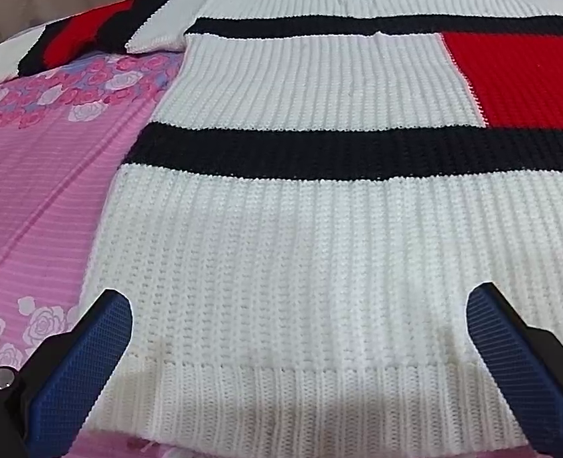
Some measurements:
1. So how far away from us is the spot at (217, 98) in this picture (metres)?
0.254 m
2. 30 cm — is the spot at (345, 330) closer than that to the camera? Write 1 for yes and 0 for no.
1
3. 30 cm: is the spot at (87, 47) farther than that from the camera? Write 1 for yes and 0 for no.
1
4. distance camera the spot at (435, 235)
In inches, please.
6.1 in
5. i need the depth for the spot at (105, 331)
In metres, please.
0.098 m
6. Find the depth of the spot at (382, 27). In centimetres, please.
28.2 cm
